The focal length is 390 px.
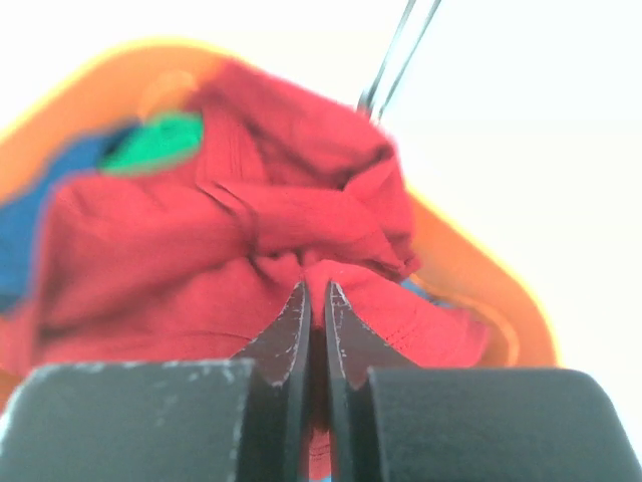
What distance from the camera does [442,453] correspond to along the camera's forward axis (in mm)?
29

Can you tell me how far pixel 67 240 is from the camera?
0.197 m

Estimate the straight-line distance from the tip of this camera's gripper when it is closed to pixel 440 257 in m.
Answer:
0.183

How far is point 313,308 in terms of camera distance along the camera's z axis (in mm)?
128

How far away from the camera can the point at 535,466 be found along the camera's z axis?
0.093 ft

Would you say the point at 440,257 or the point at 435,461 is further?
the point at 440,257

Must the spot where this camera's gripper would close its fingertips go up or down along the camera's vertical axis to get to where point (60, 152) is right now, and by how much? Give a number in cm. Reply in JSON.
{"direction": "up", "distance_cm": 8.7}

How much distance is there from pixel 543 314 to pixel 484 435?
0.274m

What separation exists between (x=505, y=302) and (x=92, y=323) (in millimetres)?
267

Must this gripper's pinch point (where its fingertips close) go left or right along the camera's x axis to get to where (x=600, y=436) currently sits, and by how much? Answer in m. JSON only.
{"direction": "right", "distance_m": 0.023}

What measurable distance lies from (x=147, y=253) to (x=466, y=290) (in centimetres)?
23.5

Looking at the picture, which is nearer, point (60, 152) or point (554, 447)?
point (554, 447)

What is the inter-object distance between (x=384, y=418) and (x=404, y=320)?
0.142 meters

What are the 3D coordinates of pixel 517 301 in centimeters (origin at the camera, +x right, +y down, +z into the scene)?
(13.9, 4.1, 27.8)

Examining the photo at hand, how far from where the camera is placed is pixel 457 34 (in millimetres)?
329

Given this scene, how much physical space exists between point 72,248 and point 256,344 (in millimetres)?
157

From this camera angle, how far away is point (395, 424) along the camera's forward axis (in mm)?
30

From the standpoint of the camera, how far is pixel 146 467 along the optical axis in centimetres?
2.9

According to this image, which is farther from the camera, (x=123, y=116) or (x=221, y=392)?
(x=123, y=116)

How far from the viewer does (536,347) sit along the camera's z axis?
266 millimetres

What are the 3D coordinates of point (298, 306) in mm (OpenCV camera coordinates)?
(-7, 18, 116)

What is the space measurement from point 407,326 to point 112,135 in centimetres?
29.0

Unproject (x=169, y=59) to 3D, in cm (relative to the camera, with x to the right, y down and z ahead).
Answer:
(-12.6, -15.1, 31.6)

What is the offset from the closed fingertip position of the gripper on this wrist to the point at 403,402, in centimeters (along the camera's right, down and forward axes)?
(0.8, -0.5, -11.8)

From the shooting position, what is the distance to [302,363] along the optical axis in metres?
0.078
